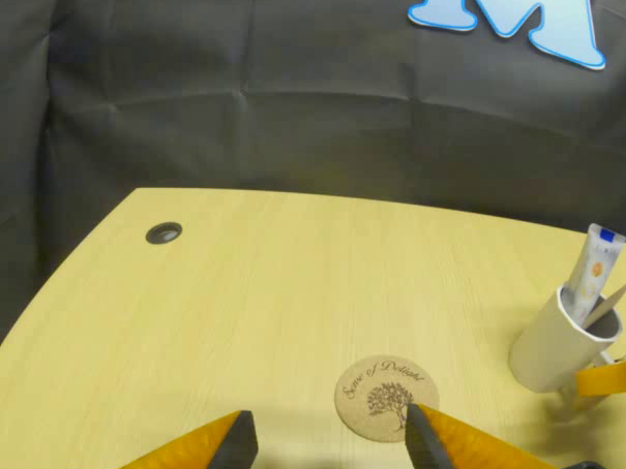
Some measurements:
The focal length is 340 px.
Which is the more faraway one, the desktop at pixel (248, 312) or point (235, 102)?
Point (235, 102).
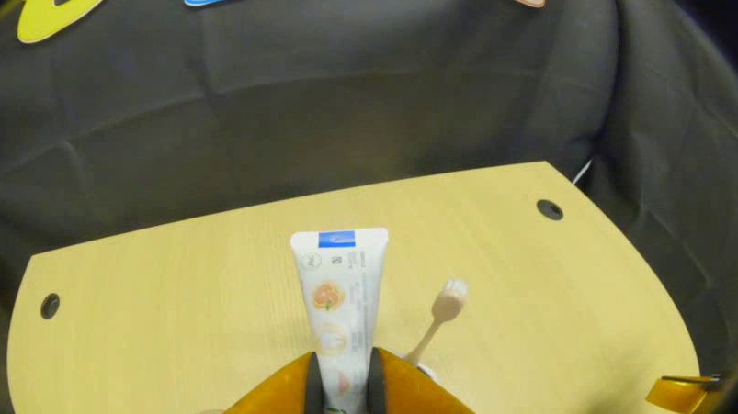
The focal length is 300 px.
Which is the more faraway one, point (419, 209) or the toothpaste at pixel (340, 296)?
Point (419, 209).
